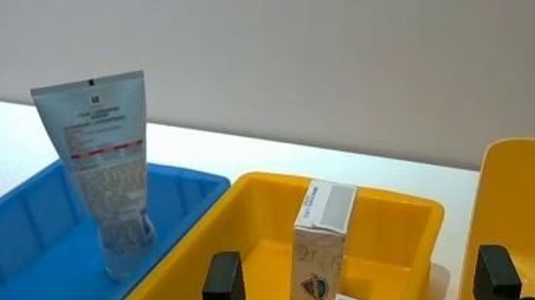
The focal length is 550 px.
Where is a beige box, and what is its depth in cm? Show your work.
Position in the image: (325, 211)
Endpoints: (294, 252), (342, 261)
Apparent size = sqrt((342 - 294)^2 + (261 - 252)^2) = 49 px
True size ≈ 3.2 cm
Distance = focal length * true size / apparent size = 550 * 3.2 / 49 = 35.9 cm
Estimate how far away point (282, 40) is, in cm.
60.0
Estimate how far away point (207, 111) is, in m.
0.69
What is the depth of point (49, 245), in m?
0.48
